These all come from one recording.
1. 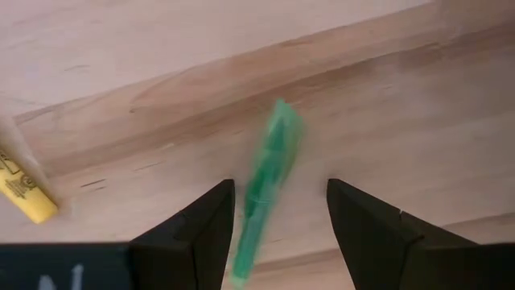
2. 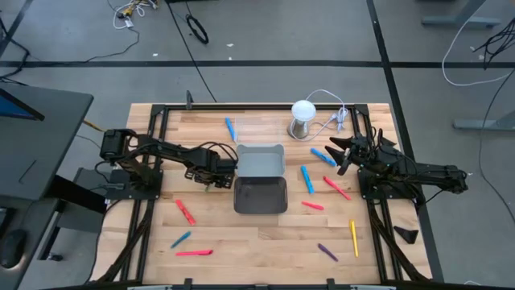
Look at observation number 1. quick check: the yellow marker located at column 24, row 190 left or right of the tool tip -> left
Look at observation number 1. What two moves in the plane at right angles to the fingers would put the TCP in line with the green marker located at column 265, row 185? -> left 0.3 inches and up 0.1 inches
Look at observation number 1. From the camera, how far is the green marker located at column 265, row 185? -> 4.4 inches
